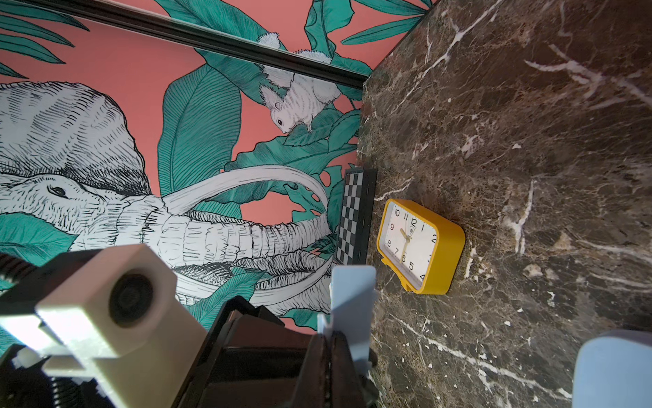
please estimate depth for the spot at (271,258) About 68.1 cm
I'm wondering how far the pale blue battery cover at (352,291) is from the spot at (271,258). About 62.7 cm
Which is closer to where the photo was taken from, the pale blue battery cover at (352,291) or the spot at (421,61)? The pale blue battery cover at (352,291)
What's the distance to the spot at (414,30) from the camera position? About 46.2 cm
Depth to the spot at (89,334), please. About 7.9 cm
Distance from camera: which is greater, the spot at (171,285) or the spot at (542,341)? The spot at (542,341)
In this picture, how far from the camera is the spot at (187,370)? About 12.3 cm
